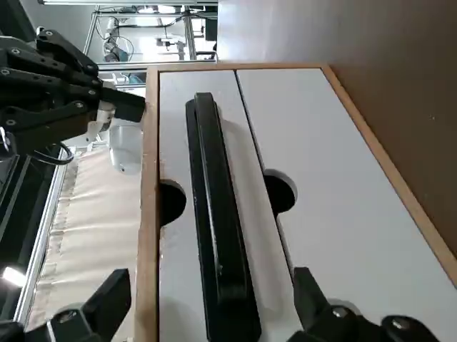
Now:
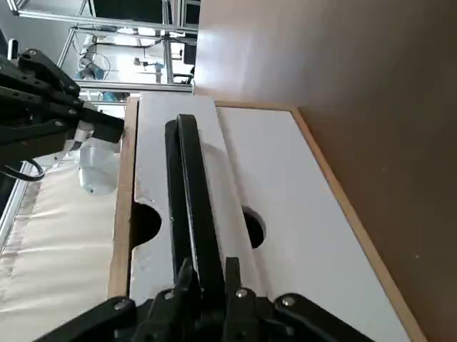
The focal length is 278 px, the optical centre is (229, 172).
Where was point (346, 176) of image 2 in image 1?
[384, 132]
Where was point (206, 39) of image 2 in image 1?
[226, 9]
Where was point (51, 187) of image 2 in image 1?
[87, 170]
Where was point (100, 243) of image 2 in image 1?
[135, 221]
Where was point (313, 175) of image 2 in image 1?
[347, 134]
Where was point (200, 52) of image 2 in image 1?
[221, 24]
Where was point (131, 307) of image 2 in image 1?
on the gripper
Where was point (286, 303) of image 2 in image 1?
on the gripper
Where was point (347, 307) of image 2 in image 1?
[387, 268]
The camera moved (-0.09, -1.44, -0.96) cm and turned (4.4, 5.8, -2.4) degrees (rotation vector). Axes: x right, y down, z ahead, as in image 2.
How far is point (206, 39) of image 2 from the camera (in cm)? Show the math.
Same point in image 1: (226, 9)
Lens distortion: small
With the camera's turn undone = (226, 9) rotated by (-4.4, -5.8, 2.4) degrees = (205, 35)
Disparity in y = 35 - 39 = -4 px, too small to triangulate
Depth ~ 98.9 cm
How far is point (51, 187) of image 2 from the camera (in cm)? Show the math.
Same point in image 1: (87, 170)
Lens distortion: small
With the camera's turn undone = (87, 170) rotated by (-4.4, -5.8, 2.4) degrees = (49, 185)
Disparity in x = 49 - 51 = -2 px, too small to triangulate
Depth ~ 156.2 cm
